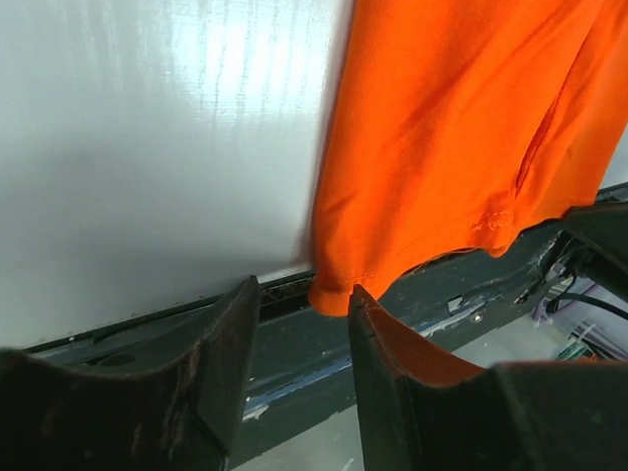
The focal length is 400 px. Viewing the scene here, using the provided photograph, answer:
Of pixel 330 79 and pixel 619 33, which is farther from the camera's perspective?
pixel 619 33

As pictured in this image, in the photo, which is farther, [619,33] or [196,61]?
[619,33]

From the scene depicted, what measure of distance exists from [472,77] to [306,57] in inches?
2.43

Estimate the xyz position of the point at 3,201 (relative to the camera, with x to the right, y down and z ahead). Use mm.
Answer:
(-69, -8, 88)

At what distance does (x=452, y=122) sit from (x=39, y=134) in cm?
12.4

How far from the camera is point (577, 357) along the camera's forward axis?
1.912 ft

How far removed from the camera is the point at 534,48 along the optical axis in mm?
148

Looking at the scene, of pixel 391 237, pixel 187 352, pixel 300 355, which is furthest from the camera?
pixel 300 355

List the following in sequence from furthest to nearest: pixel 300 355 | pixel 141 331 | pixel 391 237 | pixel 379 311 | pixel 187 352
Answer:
pixel 300 355, pixel 391 237, pixel 141 331, pixel 379 311, pixel 187 352

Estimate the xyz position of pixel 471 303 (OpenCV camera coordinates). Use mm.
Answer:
(122, 53, 304)

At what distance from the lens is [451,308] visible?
0.288 m

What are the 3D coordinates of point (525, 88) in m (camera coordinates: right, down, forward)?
(0.085, -0.059, 0.157)

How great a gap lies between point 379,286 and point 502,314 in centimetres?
24.9

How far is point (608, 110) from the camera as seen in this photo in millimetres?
209

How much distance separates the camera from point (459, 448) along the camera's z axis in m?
0.040

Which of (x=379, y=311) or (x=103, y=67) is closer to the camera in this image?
(x=103, y=67)

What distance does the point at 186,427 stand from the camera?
0.231 feet

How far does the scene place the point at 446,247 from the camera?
0.199 metres

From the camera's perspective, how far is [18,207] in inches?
3.55

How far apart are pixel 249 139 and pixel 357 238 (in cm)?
5.9

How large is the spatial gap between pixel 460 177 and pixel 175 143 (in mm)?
121

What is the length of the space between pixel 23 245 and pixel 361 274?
0.367ft

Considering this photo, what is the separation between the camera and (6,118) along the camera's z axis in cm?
7.9
